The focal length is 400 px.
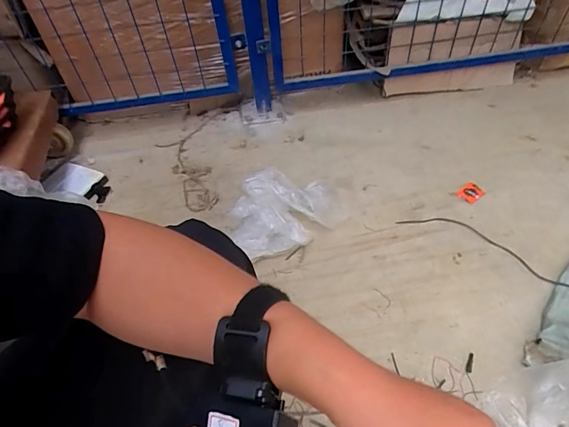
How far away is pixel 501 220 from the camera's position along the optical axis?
3.218 ft

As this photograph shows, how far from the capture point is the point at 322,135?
1230 millimetres

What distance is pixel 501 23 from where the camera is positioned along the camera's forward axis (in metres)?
1.239

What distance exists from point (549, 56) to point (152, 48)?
1285mm

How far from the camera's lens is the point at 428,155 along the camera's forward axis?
3.740ft

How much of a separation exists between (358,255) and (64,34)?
0.990 meters

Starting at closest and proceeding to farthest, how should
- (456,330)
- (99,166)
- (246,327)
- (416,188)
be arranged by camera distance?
1. (246,327)
2. (456,330)
3. (416,188)
4. (99,166)

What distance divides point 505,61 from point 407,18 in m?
0.410

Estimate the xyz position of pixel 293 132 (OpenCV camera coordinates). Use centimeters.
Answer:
(2.7, -25.0, 123.5)

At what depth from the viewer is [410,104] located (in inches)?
52.37

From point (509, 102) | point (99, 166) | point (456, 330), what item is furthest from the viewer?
point (509, 102)

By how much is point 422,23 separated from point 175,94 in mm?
769

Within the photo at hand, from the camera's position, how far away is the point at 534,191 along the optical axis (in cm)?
103.3

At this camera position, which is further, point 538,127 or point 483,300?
point 538,127

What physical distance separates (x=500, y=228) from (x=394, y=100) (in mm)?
580

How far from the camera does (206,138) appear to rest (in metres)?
1.224

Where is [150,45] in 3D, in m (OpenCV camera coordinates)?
(-0.379, -0.477, 1.142)

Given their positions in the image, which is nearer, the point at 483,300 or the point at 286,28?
the point at 483,300

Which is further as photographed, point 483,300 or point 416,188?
point 416,188

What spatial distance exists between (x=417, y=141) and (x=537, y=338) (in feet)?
2.033

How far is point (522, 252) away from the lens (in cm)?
92.1

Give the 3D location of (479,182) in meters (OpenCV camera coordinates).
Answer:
(0.512, -0.082, 1.054)

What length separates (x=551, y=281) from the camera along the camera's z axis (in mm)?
863
